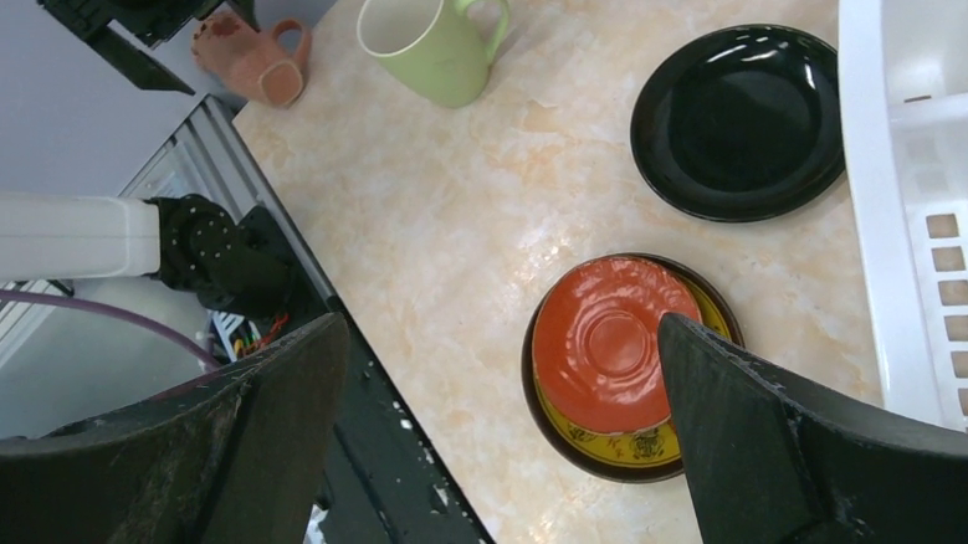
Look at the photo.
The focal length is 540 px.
The light green mug and the black plate at 735,124 differ in distance from the gripper's fingertips, and the farther object is the light green mug.
For the light green mug versus the red plate at 595,354 in the camera frame, the vertical direction is up.
The correct sideways move for the gripper to line up with the red plate at 595,354 is to the right.
